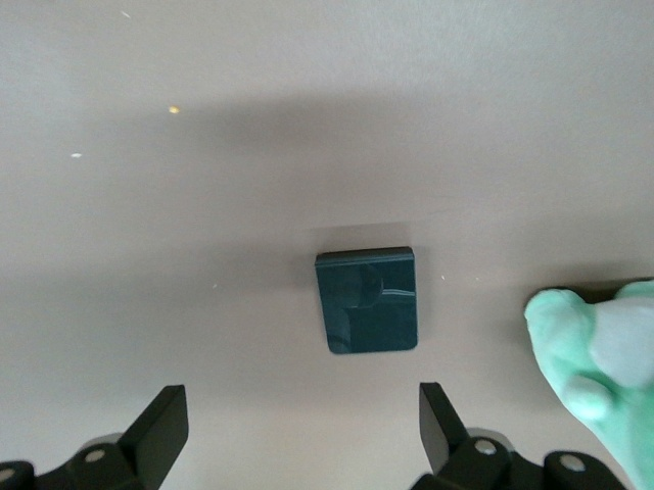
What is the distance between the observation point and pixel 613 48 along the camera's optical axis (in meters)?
0.228

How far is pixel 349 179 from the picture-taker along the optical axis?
0.273m

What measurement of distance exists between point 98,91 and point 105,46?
1.15 inches

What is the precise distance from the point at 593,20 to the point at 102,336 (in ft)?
1.395

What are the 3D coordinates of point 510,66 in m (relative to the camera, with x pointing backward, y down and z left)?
(-0.236, -0.108, -0.109)

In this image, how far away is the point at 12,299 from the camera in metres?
0.338

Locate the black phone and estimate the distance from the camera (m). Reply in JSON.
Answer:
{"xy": [368, 300], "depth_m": 0.295}

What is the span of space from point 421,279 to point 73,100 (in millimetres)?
275

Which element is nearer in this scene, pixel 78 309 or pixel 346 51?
pixel 346 51

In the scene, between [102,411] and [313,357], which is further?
[102,411]

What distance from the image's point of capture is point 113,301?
33.0 centimetres

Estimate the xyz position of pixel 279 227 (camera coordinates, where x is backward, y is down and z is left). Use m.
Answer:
(-0.291, -0.014, 0.036)

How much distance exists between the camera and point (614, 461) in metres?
0.356

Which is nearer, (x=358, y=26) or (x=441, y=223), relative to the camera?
(x=358, y=26)

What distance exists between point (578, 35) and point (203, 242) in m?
0.278

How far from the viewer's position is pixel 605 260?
280mm

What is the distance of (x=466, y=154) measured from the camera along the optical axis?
10.21 inches

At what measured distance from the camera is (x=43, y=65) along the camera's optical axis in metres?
0.258
